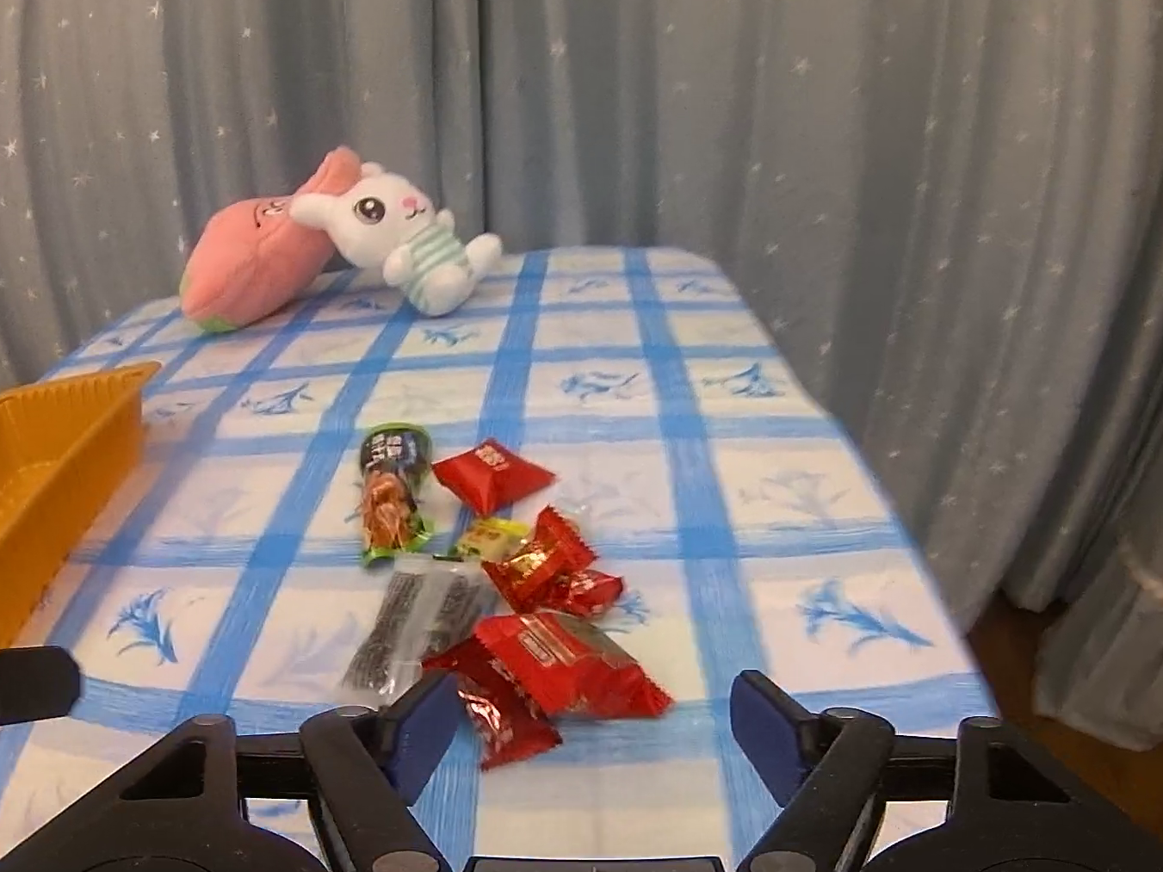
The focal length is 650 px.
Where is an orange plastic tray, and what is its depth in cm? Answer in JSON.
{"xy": [57, 442], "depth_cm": 40.0}
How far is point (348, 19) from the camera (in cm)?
54.2
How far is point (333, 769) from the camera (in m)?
0.075
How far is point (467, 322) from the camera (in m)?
0.567
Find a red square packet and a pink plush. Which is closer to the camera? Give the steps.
Red square packet: pixel (487, 478), depth ≈ 33.6 cm
Pink plush: pixel (248, 263), depth ≈ 52.7 cm
Depths: 33.6 < 52.7
Closer to the camera: red square packet
